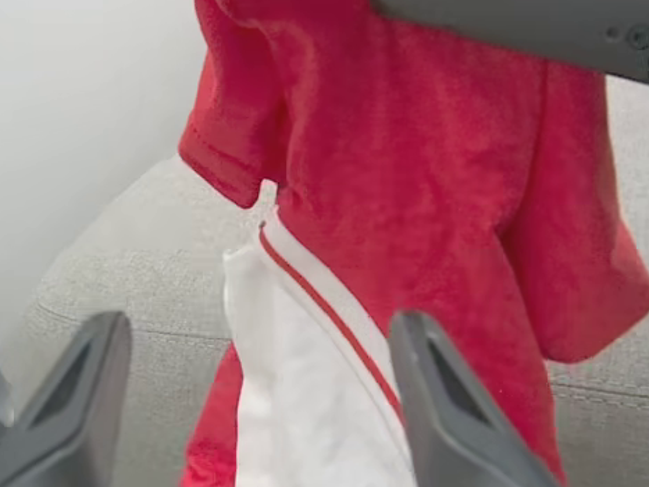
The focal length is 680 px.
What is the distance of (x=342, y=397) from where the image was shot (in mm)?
236

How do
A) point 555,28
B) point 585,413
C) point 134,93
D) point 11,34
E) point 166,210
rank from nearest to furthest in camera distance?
point 555,28
point 585,413
point 166,210
point 11,34
point 134,93

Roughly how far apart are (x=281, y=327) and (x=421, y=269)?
0.196ft

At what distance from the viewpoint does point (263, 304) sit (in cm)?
24.3

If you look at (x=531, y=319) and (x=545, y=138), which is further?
(x=531, y=319)

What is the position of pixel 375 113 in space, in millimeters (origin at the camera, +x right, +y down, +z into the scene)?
(15, -38, 202)

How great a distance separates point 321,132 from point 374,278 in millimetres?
49

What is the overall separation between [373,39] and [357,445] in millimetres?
134

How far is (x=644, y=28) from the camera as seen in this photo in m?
0.16

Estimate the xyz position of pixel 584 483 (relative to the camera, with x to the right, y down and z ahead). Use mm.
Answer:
(114, 106, 301)

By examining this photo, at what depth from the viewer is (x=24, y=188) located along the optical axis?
0.75 metres

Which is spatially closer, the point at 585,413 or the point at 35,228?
the point at 585,413

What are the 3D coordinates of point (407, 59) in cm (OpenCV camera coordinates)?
(2.3, -5.2, 19.6)

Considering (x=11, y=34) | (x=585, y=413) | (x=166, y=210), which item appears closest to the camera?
(x=585, y=413)

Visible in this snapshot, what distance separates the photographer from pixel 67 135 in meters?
0.82

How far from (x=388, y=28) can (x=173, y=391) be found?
25.0cm

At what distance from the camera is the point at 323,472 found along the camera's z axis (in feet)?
0.78

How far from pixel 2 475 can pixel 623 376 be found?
28.6 cm

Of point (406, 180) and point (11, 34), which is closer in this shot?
point (406, 180)

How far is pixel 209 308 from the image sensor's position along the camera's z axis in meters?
0.38

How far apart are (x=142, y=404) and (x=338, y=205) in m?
0.23

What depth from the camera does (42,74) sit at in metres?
0.78

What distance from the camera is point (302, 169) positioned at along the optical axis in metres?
0.21
